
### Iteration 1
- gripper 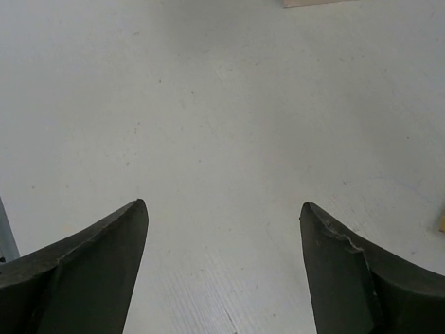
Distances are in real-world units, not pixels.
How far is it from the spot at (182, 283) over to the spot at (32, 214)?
17.0 cm
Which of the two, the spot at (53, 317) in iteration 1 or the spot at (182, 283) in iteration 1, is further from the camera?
the spot at (182, 283) in iteration 1

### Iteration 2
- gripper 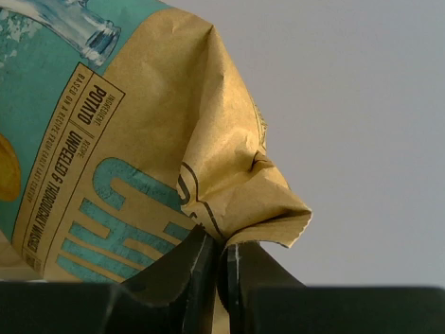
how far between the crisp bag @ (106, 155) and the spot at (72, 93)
2.7 cm
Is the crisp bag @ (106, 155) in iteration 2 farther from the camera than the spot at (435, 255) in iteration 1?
no
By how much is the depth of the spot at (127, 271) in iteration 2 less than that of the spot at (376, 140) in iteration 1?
17.0 cm

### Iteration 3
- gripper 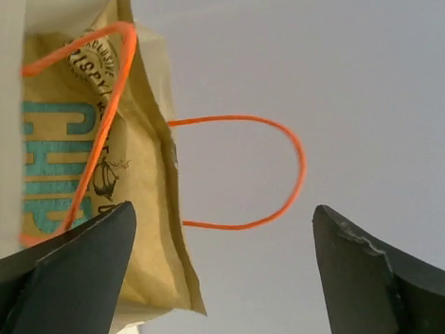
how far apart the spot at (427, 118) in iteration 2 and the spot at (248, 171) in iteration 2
30.6 cm
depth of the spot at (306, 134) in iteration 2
36.6 cm
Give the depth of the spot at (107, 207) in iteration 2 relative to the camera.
14.6 cm
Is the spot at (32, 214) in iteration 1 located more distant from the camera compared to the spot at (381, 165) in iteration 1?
yes
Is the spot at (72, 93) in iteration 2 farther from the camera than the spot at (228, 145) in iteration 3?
no
